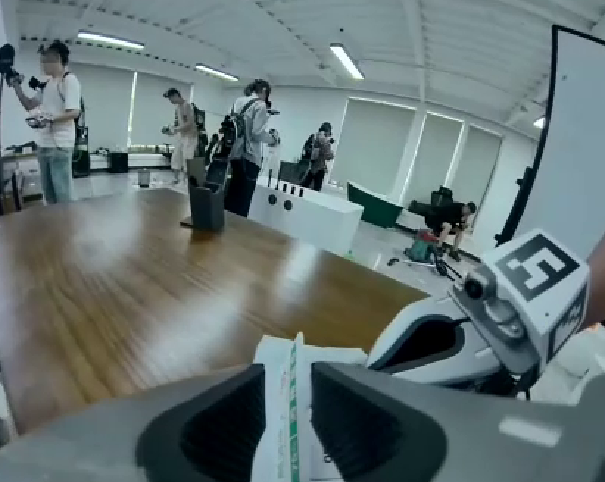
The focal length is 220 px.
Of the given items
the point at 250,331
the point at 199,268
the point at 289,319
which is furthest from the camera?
the point at 199,268

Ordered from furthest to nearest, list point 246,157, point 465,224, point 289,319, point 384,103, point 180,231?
point 384,103
point 465,224
point 246,157
point 180,231
point 289,319

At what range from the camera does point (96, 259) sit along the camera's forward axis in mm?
286

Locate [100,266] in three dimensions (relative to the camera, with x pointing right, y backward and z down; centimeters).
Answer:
(-32.3, -27.4, 3.9)

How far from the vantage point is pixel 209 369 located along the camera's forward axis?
0.631ft

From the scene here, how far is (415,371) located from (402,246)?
3.921 meters

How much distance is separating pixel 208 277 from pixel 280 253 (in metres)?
0.181

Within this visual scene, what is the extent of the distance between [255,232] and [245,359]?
1.229 feet

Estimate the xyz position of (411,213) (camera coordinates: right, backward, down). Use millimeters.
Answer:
(2181, -4271, -552)

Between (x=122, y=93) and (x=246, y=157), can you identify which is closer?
(x=246, y=157)

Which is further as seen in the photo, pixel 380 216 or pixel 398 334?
pixel 380 216

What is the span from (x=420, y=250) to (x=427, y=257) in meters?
0.158

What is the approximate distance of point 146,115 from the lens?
4288mm

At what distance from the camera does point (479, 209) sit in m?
3.729

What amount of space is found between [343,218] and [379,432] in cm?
204.9

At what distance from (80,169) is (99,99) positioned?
1623 mm

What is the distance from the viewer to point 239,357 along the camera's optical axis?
217mm

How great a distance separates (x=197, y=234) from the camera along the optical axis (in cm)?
46.8

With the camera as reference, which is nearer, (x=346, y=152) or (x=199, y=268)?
(x=199, y=268)

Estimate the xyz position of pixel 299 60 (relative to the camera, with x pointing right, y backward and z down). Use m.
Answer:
(0.014, -3.621, -3.454)

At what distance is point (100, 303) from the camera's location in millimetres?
215

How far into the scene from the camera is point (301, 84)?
4.426 meters

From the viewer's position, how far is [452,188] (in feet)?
12.777
